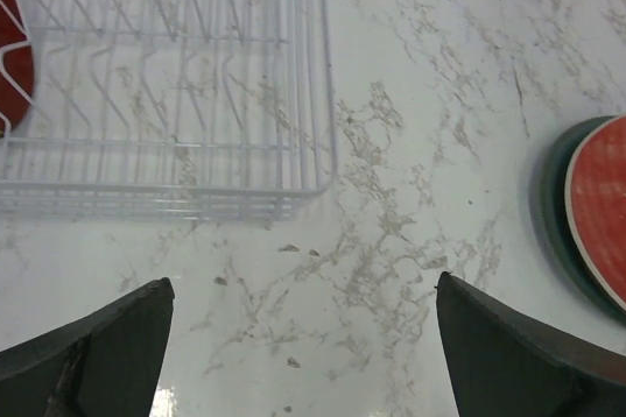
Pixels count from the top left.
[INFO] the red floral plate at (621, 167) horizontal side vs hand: Right
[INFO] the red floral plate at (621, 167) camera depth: 41.4cm
